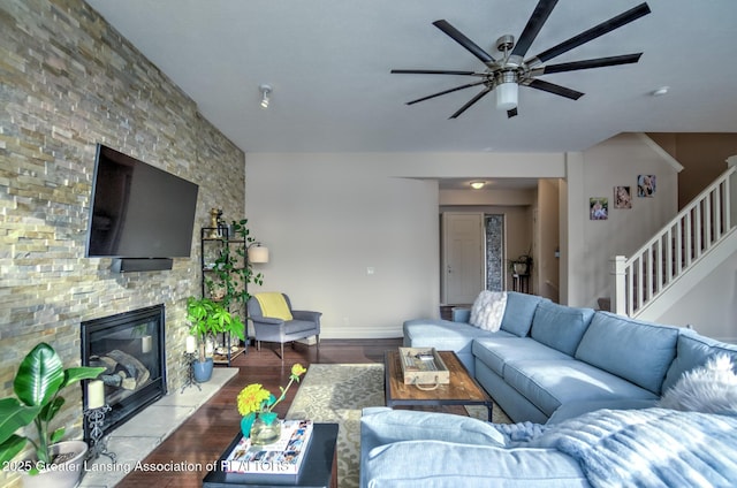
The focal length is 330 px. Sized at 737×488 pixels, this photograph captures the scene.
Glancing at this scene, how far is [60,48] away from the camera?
195cm

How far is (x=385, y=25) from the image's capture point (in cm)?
229

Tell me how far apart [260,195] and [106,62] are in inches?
118

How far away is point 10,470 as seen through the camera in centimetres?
166

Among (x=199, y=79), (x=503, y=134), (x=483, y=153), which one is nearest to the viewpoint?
(x=199, y=79)

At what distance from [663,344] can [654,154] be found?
455 centimetres

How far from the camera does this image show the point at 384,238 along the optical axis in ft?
17.4

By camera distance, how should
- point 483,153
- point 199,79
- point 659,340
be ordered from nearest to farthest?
point 659,340 < point 199,79 < point 483,153

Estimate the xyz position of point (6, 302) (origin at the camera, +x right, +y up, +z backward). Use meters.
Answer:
(-1.81, -0.29, -1.65)

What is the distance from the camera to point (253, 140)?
15.3ft

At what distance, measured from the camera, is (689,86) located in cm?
314

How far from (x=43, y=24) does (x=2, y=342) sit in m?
1.72

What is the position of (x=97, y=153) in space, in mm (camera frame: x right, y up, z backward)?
(-1654, 551, -2021)

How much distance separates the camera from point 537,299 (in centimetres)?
352

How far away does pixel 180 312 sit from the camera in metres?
3.23

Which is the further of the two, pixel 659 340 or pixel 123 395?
pixel 123 395

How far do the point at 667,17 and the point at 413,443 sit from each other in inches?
121

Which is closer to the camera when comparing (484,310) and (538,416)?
(538,416)

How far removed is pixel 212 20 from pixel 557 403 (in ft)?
10.8

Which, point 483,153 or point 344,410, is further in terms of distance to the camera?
point 483,153

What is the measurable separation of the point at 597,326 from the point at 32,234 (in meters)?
3.75

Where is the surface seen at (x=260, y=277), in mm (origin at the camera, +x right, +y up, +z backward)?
(-1683, -531, -5180)

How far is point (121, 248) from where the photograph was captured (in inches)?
89.7
